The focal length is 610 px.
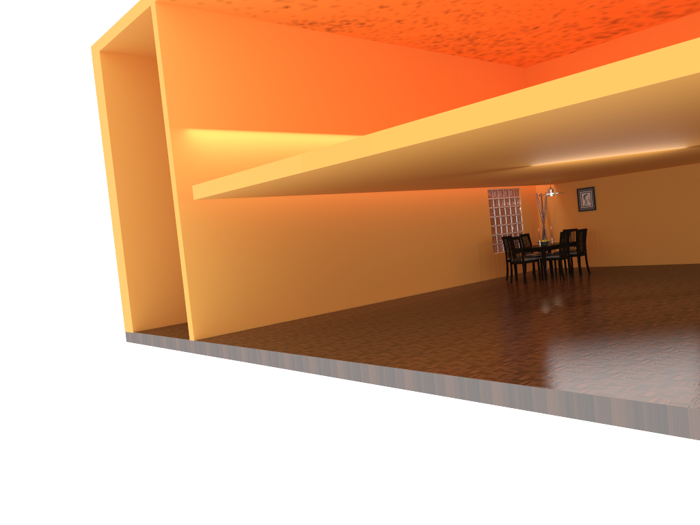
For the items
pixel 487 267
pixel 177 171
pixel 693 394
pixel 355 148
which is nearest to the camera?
pixel 693 394

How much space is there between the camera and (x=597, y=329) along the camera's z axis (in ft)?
18.4

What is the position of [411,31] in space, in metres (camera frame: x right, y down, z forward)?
(0.96, -3.63, 9.54)

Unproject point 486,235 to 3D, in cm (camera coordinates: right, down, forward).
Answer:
(260, -51, 1154)

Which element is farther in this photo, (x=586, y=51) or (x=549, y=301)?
(x=586, y=51)

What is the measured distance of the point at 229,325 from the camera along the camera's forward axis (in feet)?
26.0

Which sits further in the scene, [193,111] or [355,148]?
[193,111]

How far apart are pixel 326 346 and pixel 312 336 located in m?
0.77

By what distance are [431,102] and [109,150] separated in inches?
212

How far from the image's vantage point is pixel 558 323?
610 centimetres

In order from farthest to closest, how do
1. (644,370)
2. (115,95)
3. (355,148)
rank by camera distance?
1. (115,95)
2. (355,148)
3. (644,370)

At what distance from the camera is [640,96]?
347cm

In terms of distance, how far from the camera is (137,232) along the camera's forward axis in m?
9.21

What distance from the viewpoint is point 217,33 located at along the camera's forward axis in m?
7.95

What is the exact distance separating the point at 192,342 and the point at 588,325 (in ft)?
15.3

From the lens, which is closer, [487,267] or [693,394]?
[693,394]

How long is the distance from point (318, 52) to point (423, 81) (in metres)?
2.29

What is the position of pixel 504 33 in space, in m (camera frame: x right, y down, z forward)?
(2.59, -3.83, 10.14)

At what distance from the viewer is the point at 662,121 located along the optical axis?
463 centimetres

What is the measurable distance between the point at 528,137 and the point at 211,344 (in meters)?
4.41

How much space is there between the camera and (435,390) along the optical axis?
457cm

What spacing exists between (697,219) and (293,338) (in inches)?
301

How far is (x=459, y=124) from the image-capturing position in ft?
13.6
